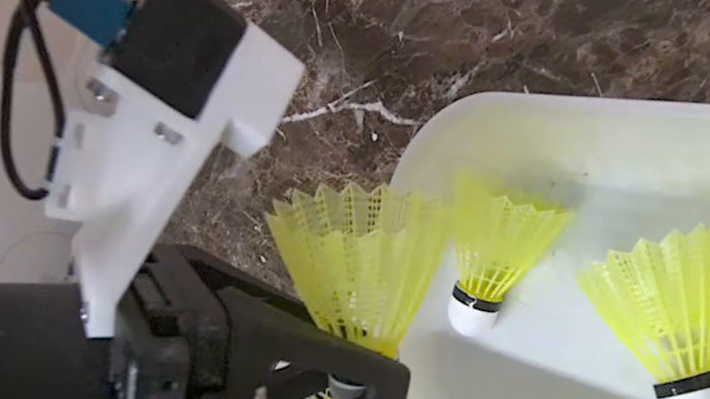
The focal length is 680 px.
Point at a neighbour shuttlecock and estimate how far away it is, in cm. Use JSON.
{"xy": [510, 227], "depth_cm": 33.2}
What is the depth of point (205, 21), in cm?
18.1
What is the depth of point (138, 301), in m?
0.19
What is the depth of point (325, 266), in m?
0.23
